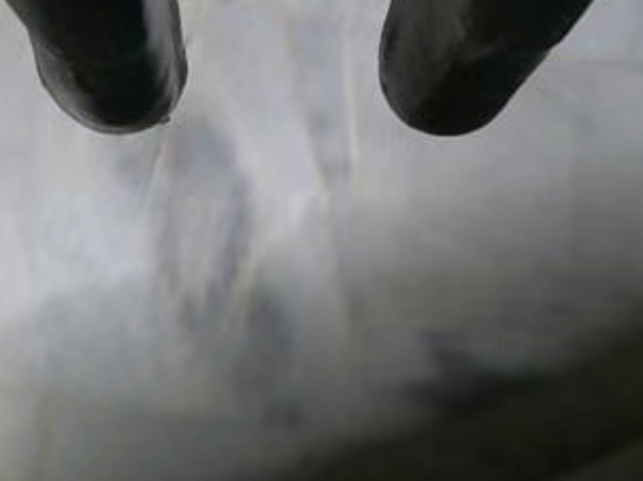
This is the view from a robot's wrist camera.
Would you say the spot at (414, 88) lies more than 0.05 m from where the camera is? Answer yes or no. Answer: yes
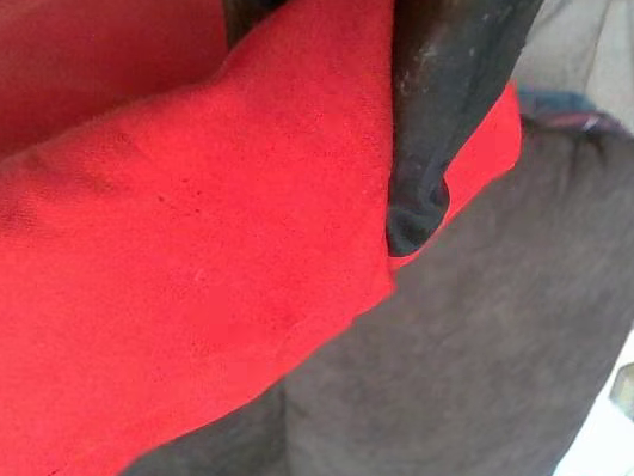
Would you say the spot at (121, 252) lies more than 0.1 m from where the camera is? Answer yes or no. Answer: no
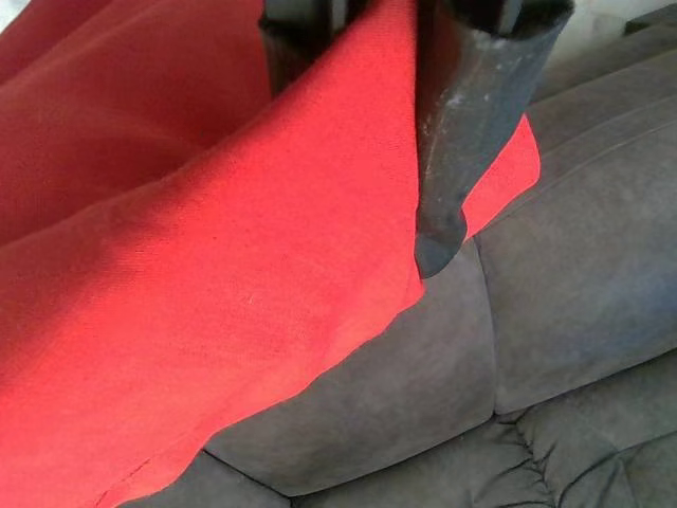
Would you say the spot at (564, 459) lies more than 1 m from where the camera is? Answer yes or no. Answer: no
